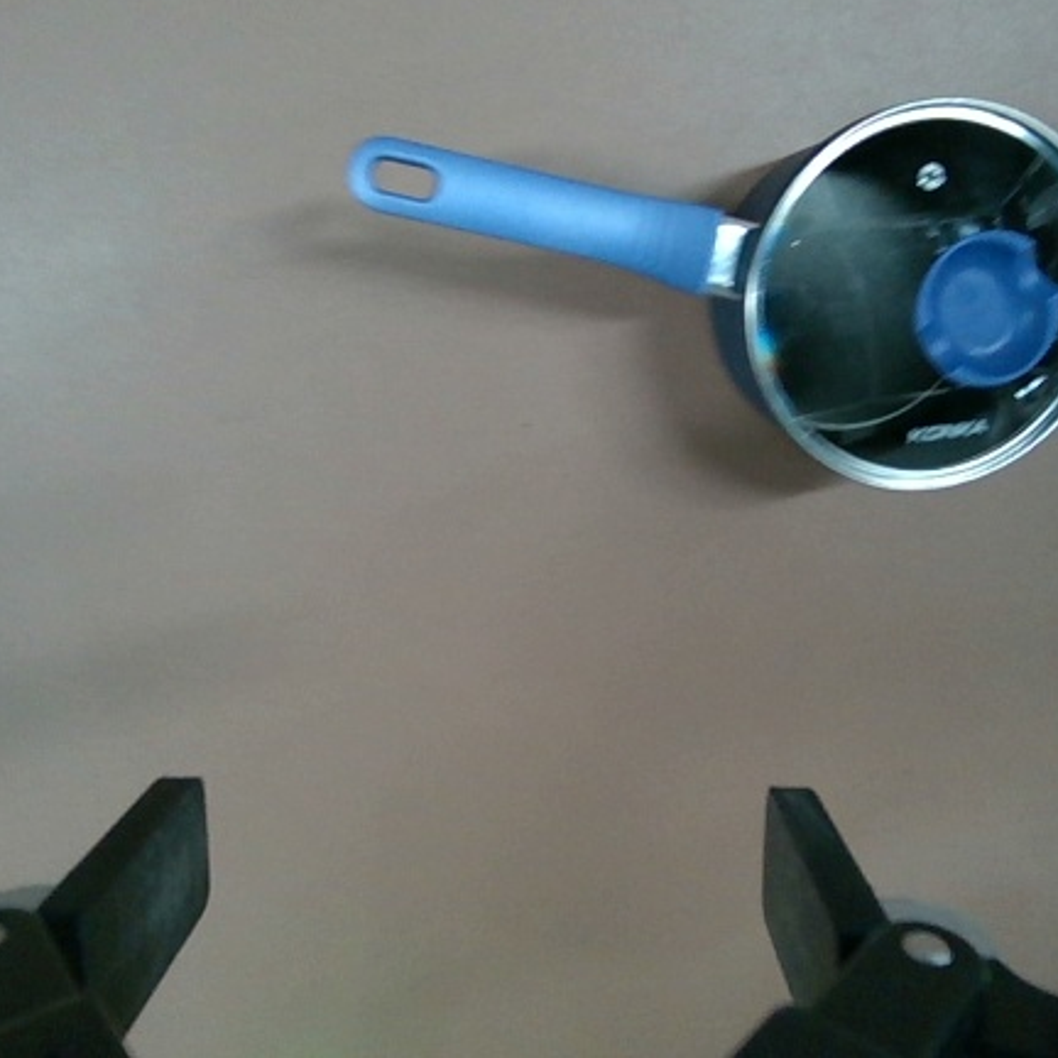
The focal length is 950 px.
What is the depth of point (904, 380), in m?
0.43
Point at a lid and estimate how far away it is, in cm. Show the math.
Pixel: (877, 358)
Endpoints: (880, 112), (979, 474)
Size in the image = √((979 − 880)² + (474 − 112)²) = 375 px
Actual size ≈ 16.5 cm
Distance from the camera = focal length × actual size ÷ size in the image = 950 × 16.5 ÷ 375 = 41.8 cm
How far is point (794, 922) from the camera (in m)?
0.13
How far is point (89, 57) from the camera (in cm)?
44.8
